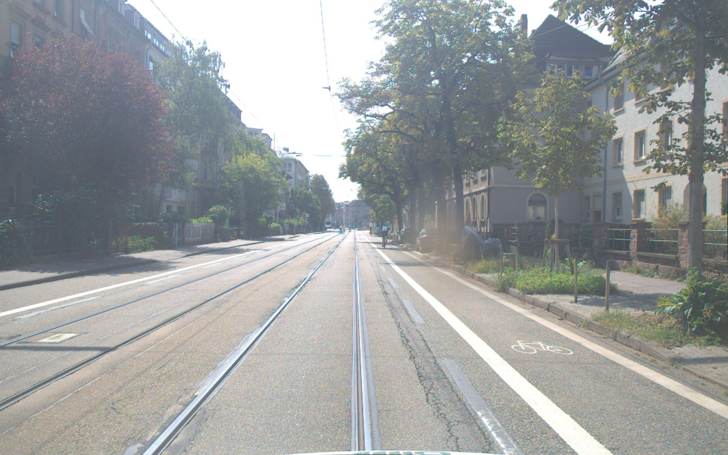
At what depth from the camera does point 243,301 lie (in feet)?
40.8

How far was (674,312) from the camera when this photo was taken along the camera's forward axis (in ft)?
29.4

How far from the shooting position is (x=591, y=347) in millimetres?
8462

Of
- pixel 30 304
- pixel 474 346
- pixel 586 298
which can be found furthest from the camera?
pixel 586 298

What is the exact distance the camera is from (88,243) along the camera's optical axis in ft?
82.9

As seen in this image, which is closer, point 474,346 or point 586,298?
point 474,346

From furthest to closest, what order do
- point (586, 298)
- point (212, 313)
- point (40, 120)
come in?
point (40, 120)
point (586, 298)
point (212, 313)

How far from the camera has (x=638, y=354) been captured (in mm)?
8077

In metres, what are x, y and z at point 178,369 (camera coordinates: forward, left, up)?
(6.59, 2.06, -1.49)

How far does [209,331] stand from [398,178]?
162ft

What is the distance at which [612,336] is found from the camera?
9410 mm

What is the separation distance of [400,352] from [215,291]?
7.64m

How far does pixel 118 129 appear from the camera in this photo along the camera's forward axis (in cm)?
2528

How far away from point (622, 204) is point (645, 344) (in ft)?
93.2

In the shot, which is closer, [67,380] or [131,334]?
[67,380]

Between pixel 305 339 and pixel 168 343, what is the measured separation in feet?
5.86

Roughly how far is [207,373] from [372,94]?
91.8 ft

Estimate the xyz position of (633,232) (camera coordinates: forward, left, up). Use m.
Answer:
(20.16, -8.66, -0.27)

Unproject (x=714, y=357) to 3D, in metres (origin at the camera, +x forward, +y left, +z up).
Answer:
(7.65, -4.30, -1.59)

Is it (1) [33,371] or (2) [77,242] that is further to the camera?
(2) [77,242]

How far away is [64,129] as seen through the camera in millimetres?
23667

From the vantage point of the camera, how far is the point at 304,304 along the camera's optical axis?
12.1m

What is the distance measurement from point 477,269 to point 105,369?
15.4 metres
